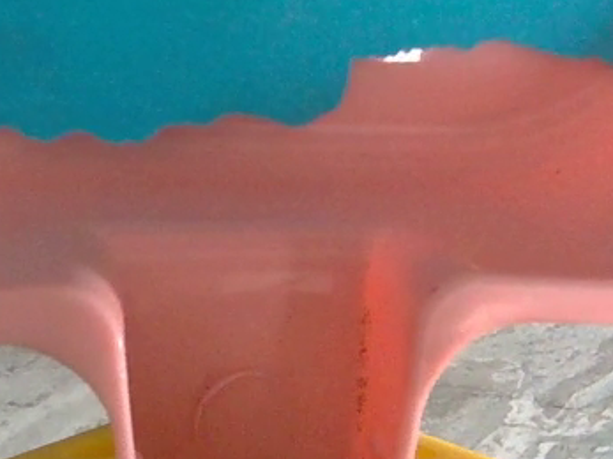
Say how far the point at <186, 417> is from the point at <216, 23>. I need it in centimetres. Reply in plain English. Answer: I get 4.5 cm.
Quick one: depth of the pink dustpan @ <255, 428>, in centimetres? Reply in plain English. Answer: I'd say 6.2 cm.
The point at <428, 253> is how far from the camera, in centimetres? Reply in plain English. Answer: The point at <428, 253> sits about 6.4 cm away.
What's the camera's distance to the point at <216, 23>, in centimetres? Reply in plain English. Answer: The camera is 8.0 cm from the point at <216, 23>.
